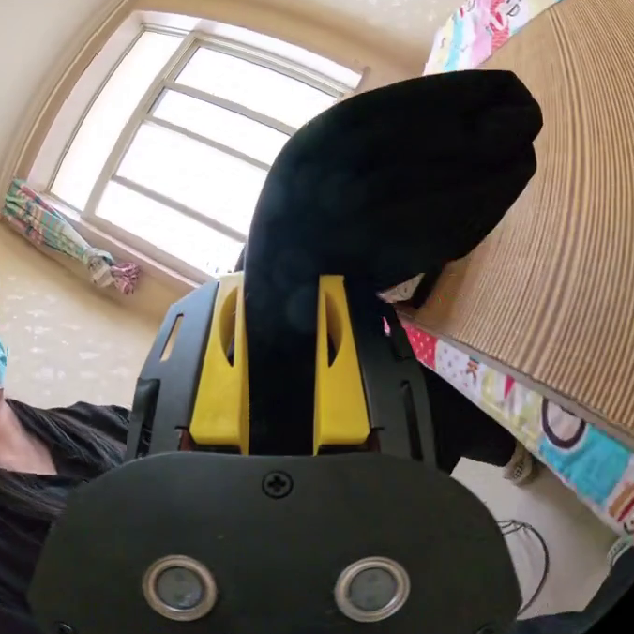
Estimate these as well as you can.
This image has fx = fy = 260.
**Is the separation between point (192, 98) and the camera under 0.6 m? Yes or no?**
No

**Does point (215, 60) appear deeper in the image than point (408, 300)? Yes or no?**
Yes

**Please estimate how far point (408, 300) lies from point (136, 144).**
2.11 m

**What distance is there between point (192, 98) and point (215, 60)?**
0.41 m

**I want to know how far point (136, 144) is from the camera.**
1.36 m

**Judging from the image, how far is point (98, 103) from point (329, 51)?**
1.91 m

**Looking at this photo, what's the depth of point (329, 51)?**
1.26 m

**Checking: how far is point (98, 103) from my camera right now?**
1.15 m

